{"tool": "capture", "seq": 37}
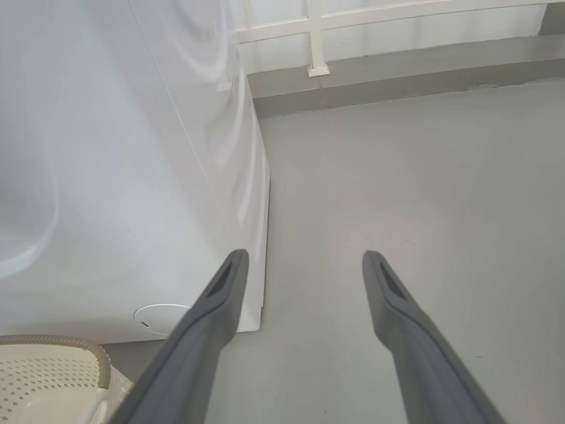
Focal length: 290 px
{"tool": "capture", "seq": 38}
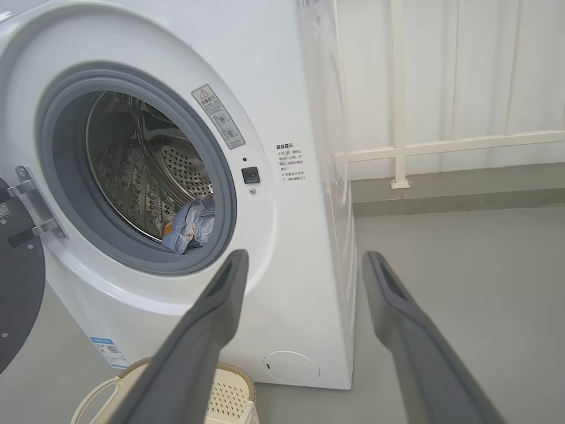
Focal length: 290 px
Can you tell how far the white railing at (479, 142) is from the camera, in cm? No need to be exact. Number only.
111
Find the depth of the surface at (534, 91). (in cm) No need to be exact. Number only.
102
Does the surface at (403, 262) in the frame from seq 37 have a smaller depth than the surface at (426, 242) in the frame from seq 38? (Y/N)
Y
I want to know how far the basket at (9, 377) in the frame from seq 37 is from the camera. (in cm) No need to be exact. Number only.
41
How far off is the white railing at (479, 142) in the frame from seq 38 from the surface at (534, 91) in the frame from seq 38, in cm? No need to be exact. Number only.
24
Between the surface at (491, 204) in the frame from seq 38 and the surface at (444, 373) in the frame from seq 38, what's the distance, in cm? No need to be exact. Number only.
127
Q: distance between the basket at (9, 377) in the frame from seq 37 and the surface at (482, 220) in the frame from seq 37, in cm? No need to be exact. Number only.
86
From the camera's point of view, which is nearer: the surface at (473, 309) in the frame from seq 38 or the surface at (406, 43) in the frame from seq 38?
surface at (473, 309) in the frame from seq 38
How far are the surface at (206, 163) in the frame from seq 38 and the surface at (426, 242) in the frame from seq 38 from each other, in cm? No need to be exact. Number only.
85
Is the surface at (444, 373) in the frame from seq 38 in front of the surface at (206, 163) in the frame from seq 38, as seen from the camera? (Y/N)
Y
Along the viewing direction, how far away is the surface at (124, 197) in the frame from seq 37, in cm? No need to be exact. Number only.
25
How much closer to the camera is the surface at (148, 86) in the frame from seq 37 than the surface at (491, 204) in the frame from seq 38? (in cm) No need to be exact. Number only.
85
